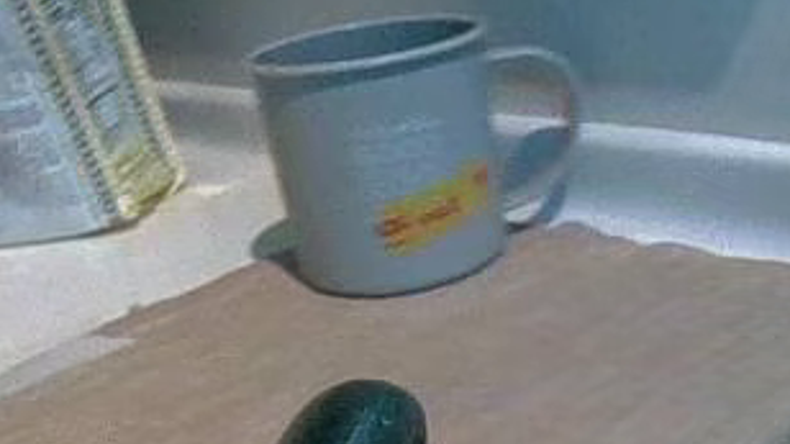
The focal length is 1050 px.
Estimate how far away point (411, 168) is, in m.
0.34
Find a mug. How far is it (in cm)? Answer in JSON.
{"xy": [401, 180], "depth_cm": 34.5}
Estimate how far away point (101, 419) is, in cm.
31.0
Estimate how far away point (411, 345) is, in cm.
32.9
